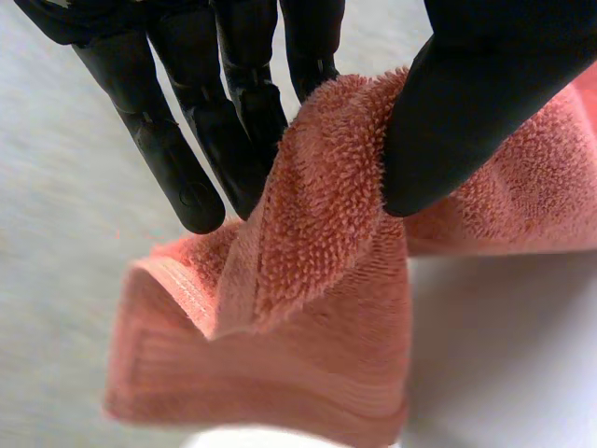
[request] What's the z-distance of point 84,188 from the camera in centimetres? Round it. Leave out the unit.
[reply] 54
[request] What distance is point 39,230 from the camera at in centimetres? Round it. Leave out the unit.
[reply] 51
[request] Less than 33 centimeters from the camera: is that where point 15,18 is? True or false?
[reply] False
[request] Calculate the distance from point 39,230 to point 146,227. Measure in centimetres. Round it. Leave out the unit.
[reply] 14
